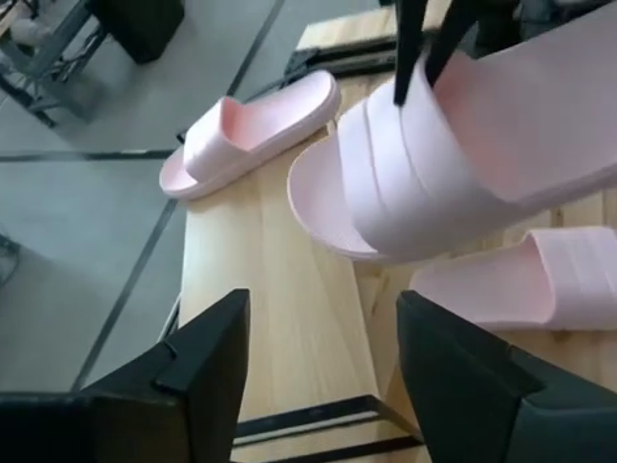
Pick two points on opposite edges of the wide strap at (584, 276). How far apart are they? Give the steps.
True size ≈ 9.5 cm
Opposite edges: (582, 229), (587, 329)
Apparent size = √((587 - 582)² + (329 - 229)²) = 100 px
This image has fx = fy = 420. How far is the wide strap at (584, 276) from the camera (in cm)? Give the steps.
Distance from the camera = focal length · true size / apparent size = 420 · 9.5 / 100 = 39.9 cm
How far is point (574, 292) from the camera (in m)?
0.371
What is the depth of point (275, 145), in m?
0.494
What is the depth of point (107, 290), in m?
2.172
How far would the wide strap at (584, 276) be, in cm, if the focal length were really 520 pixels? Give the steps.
Distance from the camera = focal length · true size / apparent size = 520 · 9.5 / 100 = 49.4 cm
